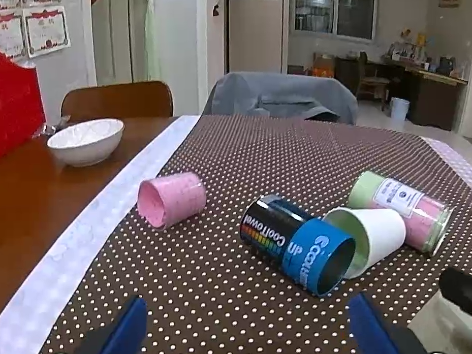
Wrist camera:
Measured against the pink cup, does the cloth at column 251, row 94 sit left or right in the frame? right
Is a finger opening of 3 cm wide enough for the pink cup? no
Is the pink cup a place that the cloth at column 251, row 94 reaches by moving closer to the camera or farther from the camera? closer
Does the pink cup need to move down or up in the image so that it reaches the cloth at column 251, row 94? up
